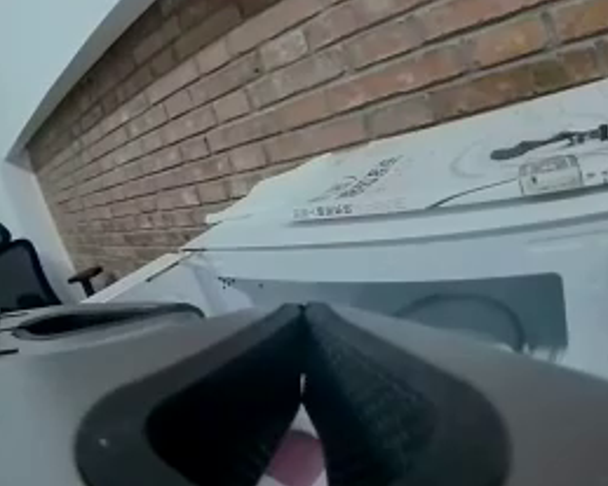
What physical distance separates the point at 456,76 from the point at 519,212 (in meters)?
0.374

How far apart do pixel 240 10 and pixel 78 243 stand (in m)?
1.707

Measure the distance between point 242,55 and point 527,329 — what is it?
25.30 inches

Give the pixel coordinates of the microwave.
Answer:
(571, 266)

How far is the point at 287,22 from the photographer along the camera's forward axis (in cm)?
53.3

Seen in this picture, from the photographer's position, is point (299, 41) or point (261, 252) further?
point (299, 41)

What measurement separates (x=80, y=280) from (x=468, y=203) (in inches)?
71.96

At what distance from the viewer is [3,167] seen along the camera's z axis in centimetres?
177.4

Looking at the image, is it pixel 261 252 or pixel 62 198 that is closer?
pixel 261 252

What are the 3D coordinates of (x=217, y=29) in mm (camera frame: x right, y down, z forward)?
(-185, -427, 623)

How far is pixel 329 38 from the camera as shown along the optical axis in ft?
1.677

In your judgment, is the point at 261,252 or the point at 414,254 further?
the point at 261,252

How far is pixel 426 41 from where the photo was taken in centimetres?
43.5

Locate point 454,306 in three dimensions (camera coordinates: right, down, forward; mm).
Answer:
(184, 85, 436)

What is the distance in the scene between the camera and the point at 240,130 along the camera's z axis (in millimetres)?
723

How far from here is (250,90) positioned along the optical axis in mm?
656

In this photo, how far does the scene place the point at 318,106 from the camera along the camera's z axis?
59.2 centimetres

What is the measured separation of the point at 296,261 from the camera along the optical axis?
0.848ft
